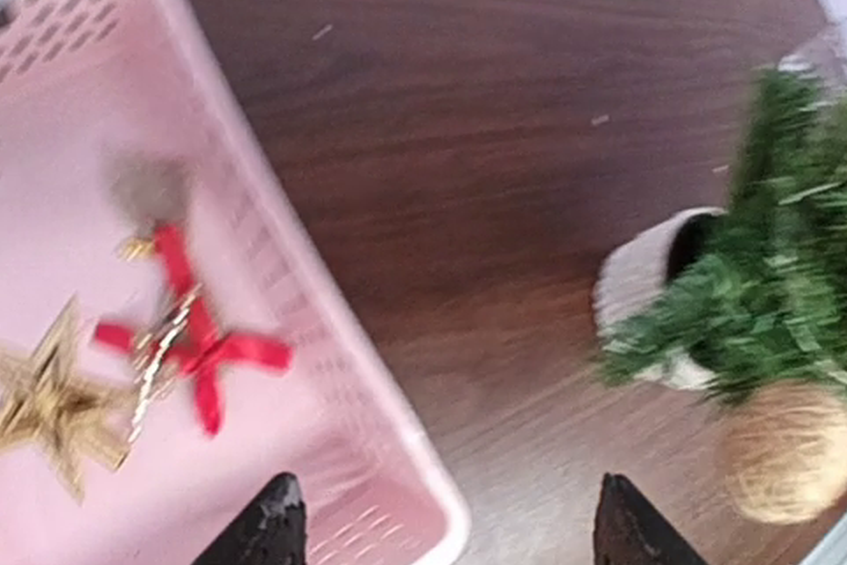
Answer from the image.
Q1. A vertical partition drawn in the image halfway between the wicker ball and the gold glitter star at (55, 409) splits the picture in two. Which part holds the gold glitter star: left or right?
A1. left

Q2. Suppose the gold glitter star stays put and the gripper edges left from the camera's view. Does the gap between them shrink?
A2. yes

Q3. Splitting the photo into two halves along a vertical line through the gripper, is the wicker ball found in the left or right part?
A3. right

